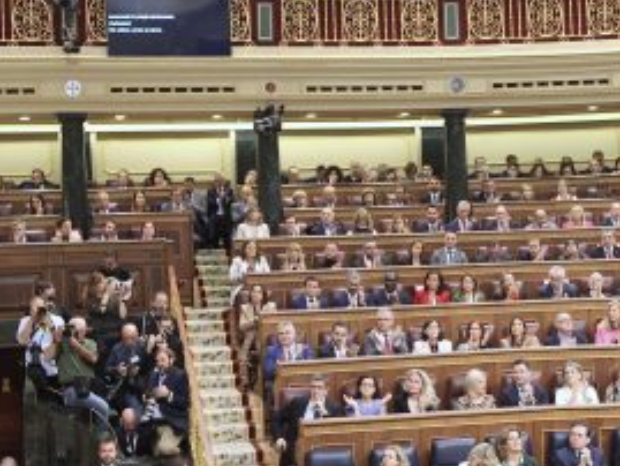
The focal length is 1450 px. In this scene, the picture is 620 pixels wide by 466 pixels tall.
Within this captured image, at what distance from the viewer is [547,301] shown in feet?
37.4

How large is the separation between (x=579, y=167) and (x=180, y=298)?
21.8ft

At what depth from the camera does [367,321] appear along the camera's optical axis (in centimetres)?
1139

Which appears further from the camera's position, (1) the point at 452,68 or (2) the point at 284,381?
(1) the point at 452,68

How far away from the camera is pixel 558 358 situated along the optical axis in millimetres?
10143

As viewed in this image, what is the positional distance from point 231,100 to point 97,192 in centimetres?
182

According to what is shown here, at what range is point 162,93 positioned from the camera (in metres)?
16.4

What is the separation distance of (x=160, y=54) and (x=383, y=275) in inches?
191

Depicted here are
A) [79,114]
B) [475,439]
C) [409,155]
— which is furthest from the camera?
[409,155]

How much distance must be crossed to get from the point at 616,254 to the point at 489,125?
6698mm

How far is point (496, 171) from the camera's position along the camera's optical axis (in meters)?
18.8

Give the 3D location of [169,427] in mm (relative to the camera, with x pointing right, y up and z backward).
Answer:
(-996, -1384, -10376)

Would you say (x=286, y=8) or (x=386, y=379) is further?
(x=286, y=8)

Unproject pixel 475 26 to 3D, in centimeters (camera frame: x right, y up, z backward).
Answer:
(198, 246, -1720)

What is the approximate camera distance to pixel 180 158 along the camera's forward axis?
19.3 m

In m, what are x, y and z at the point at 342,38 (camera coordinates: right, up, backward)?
(0.38, 2.28, -16.96)

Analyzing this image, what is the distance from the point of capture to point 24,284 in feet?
44.7

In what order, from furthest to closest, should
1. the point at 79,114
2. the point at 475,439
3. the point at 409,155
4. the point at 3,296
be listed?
1. the point at 409,155
2. the point at 79,114
3. the point at 3,296
4. the point at 475,439

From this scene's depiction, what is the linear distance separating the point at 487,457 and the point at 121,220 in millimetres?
7757

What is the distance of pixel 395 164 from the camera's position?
64.9ft

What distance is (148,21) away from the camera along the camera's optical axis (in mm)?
16128

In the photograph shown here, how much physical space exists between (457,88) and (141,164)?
4636 millimetres
